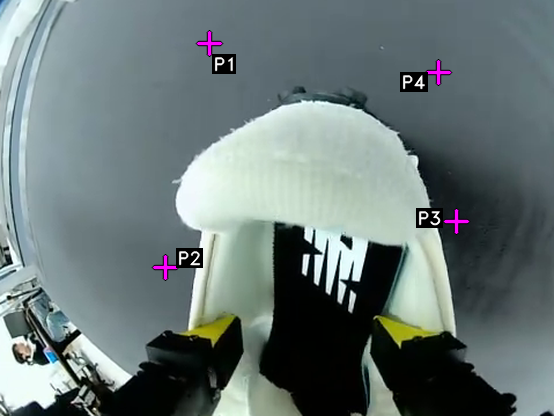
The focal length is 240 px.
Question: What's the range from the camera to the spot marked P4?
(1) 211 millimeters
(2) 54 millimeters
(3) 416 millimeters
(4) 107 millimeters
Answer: 4

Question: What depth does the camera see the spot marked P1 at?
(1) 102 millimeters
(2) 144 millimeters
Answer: 2

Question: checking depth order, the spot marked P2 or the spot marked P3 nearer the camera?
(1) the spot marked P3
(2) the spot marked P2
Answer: 1

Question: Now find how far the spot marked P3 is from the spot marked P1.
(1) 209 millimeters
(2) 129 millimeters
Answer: 1

